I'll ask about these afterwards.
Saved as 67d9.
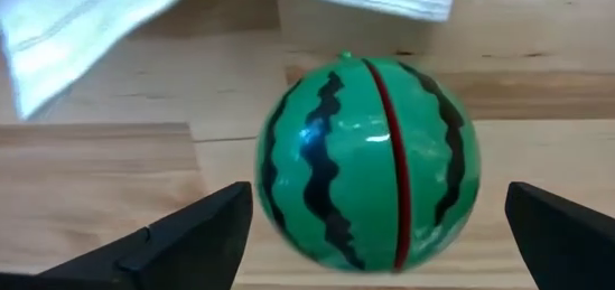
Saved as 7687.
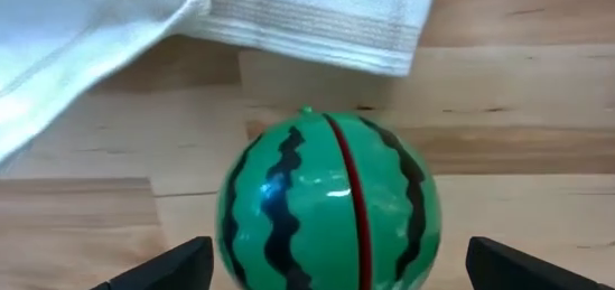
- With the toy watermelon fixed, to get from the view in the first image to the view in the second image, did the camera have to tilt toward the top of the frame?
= yes
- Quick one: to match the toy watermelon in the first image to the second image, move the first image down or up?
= down
